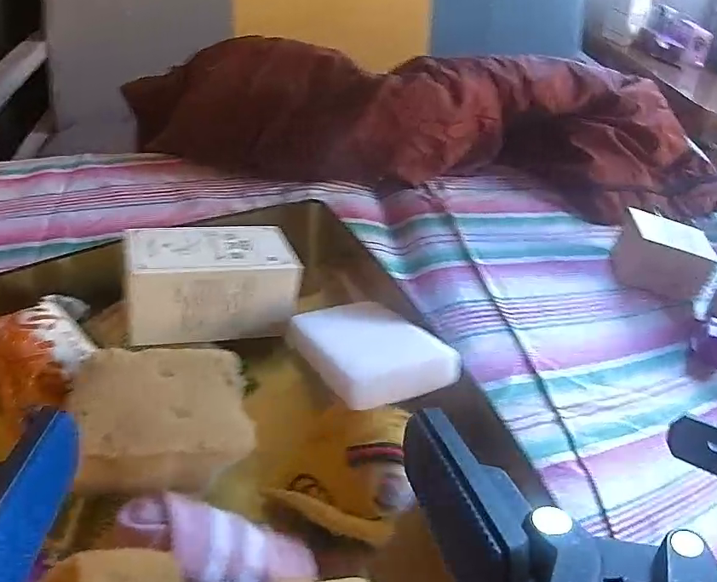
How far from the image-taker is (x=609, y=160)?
0.513 metres

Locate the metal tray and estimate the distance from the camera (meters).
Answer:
[341,237], 0.352 meters

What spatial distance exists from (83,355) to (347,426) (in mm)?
139

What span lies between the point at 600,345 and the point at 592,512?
146 millimetres

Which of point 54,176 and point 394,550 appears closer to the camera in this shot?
point 394,550

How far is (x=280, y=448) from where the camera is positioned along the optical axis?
11.06 inches

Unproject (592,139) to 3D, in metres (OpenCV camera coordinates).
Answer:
(0.263, -0.158, 0.517)

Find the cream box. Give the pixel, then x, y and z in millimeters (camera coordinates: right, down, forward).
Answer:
[210, 294], at (-81, 2, 281)

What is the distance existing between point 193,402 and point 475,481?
6.43 inches

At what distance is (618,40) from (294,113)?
116.3 centimetres

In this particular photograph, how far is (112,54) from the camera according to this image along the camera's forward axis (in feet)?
2.789

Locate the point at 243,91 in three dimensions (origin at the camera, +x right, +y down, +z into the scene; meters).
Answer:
(-0.102, -0.185, 0.452)

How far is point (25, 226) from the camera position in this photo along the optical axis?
0.385 metres

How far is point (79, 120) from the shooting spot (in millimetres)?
907

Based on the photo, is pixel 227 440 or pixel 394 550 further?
pixel 394 550

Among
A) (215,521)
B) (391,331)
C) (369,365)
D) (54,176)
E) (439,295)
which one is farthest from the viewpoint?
(54,176)

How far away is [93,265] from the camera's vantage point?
12.10 inches

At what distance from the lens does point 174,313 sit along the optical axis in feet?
0.904

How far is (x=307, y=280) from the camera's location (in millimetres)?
378
